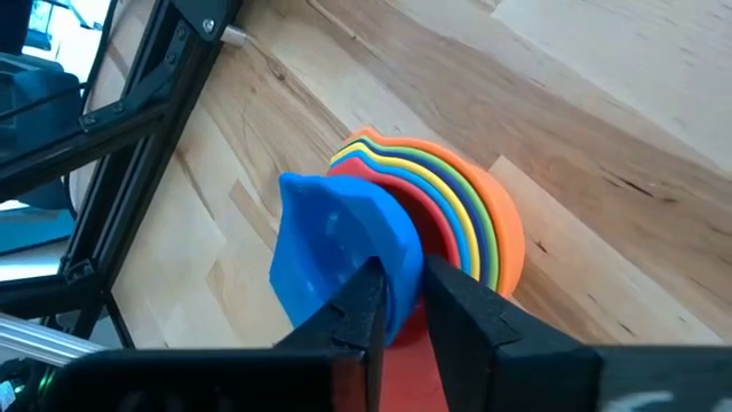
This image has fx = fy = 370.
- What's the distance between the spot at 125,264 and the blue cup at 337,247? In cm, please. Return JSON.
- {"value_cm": 34.8}
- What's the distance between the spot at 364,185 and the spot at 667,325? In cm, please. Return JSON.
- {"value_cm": 12.7}
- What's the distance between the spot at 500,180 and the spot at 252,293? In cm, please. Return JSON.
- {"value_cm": 19.0}
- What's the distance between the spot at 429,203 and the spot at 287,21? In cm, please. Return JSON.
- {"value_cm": 19.2}
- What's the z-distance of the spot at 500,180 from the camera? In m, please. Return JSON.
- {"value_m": 0.171}
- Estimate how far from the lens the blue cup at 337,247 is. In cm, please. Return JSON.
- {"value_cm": 12.5}
